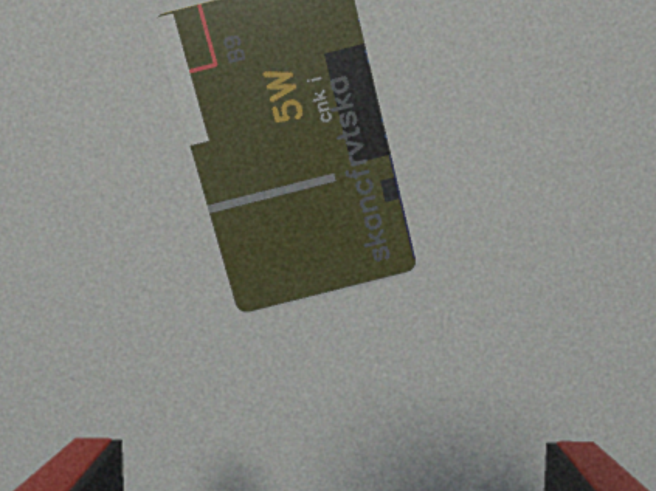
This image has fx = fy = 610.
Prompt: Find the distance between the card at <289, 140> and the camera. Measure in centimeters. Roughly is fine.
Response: 17 centimeters

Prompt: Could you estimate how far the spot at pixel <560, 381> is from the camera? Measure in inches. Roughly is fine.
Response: 7 inches

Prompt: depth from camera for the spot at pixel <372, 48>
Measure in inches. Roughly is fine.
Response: 7 inches

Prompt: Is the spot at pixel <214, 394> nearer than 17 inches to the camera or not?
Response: yes

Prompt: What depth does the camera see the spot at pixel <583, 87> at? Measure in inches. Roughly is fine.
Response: 7 inches

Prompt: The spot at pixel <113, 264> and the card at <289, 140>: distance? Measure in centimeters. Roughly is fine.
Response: 6 centimeters

